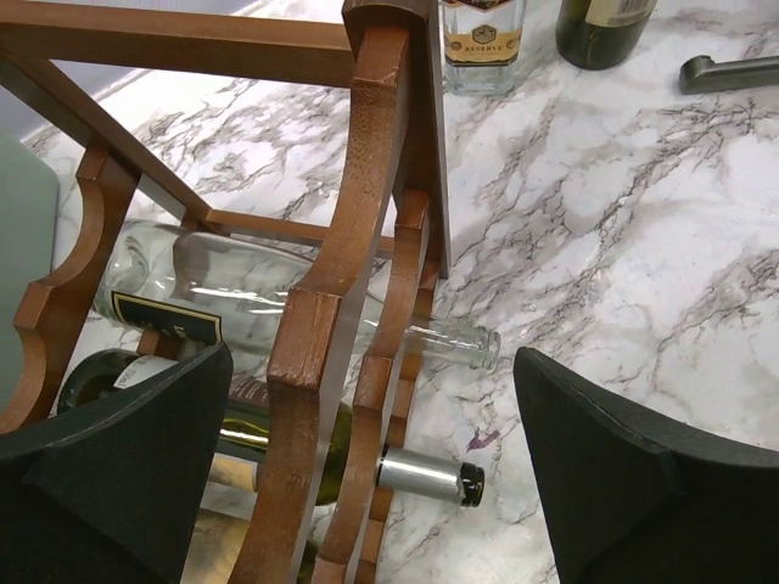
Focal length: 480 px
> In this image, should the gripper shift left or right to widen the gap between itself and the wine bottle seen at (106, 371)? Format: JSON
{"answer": "right"}
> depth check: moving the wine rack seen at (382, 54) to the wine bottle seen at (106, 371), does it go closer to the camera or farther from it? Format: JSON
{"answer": "farther"}
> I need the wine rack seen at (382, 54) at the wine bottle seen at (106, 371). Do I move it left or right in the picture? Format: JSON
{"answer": "left"}
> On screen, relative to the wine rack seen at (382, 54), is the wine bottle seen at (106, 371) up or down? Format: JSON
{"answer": "down"}
